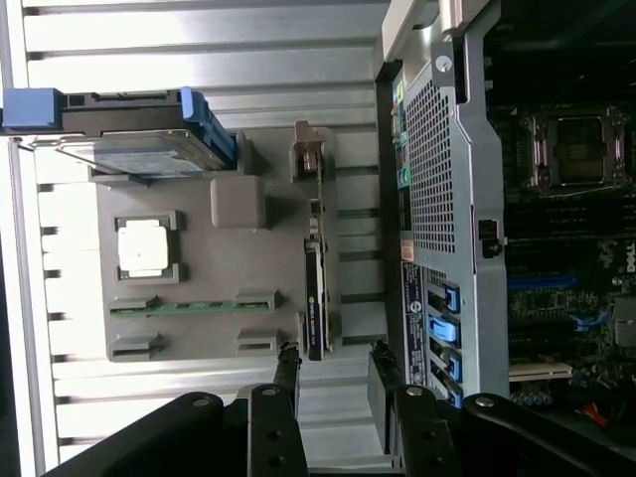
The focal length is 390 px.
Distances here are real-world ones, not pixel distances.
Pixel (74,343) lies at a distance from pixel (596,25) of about 529 mm.
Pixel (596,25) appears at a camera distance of 310 mm.
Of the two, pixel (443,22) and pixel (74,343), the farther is pixel (74,343).
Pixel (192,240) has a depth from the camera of 357 mm.
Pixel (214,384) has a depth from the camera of 368 mm.
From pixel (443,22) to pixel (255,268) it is 243 mm.
